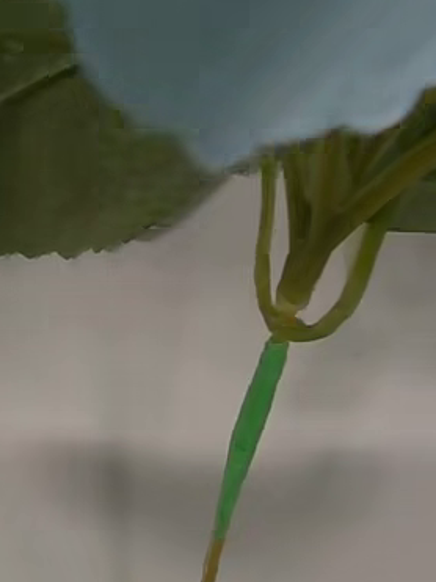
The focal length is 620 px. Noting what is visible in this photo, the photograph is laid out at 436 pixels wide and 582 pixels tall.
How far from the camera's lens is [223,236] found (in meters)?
0.110

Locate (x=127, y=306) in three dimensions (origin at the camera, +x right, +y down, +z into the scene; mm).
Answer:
(-18, 3, 120)

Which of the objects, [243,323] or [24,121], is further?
[243,323]

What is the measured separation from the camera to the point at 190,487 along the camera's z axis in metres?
0.147

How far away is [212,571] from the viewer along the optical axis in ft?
0.522

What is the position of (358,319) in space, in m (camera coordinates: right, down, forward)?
(0.026, 0.005, 0.118)

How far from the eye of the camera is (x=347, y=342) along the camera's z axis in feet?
0.396

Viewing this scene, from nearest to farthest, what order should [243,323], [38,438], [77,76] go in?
[77,76] → [243,323] → [38,438]

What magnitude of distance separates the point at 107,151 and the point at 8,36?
0.023 metres

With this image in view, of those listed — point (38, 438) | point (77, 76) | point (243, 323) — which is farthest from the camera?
point (38, 438)

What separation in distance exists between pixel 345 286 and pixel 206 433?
0.048 meters

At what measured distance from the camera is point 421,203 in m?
0.101

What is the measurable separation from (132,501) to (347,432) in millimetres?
55

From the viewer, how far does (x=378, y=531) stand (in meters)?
0.149

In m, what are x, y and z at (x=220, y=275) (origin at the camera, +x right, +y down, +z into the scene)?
(0.000, -0.003, 0.114)

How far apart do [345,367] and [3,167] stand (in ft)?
0.244

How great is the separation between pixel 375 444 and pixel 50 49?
0.100 meters

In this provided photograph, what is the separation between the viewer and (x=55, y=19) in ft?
0.290

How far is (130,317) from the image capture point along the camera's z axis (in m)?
0.121

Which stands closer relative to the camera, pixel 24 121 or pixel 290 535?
pixel 24 121

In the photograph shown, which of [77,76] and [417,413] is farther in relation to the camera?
[417,413]

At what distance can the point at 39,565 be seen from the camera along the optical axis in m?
0.169

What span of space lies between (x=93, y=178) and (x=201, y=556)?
104mm
